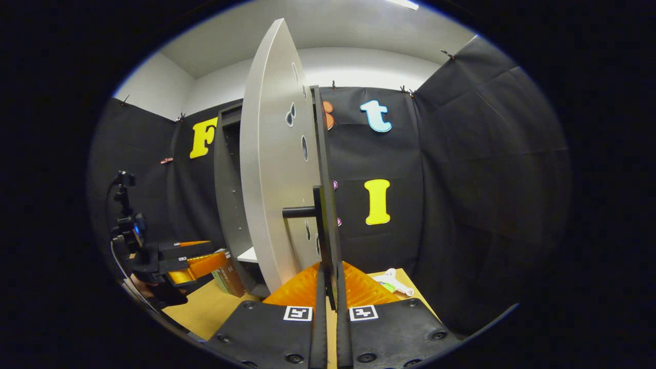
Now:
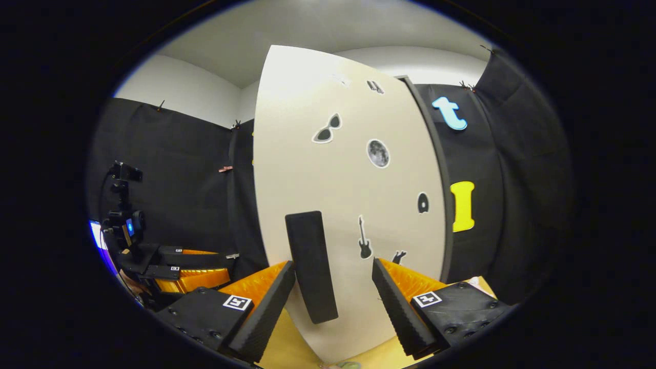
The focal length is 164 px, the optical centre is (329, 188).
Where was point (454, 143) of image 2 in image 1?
[374, 144]
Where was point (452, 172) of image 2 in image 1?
[365, 170]
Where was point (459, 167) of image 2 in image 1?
[376, 166]
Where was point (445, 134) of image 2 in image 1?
[367, 135]
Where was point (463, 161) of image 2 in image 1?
[381, 160]
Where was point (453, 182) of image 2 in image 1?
[367, 179]
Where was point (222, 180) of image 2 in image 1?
[163, 171]
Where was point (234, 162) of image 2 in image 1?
[174, 153]
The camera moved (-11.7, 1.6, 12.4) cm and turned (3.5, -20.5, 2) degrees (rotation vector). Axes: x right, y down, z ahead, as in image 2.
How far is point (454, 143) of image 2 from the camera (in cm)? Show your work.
In image 1: (374, 144)
Lens distortion: too large to triangulate
Depth by eye ≈ 67.8 cm
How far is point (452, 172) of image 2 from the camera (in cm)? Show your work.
In image 1: (365, 170)
Lens distortion: too large to triangulate
Depth by eye ≈ 68.9 cm
